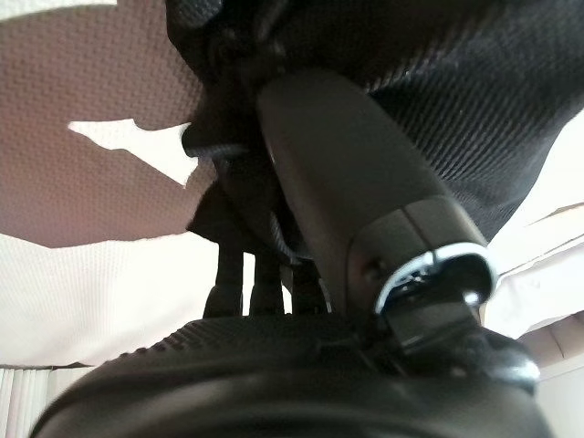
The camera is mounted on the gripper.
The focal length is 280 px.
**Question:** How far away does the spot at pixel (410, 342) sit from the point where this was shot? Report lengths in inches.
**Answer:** 1.9

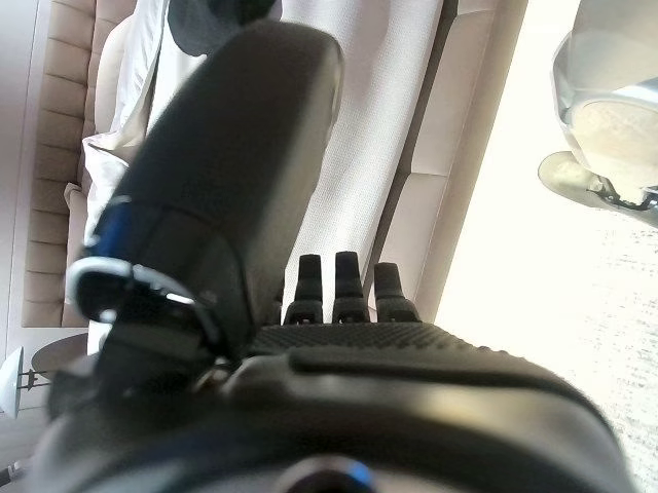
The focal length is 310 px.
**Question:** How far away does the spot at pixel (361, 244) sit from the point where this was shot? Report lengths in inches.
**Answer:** 18.6

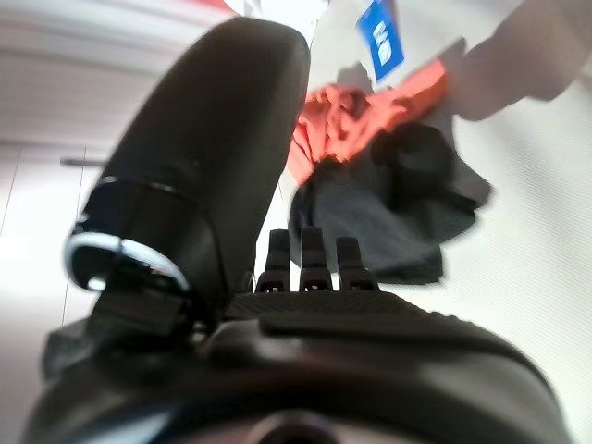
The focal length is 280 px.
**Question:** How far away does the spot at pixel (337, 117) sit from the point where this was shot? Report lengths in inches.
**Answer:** 13.9

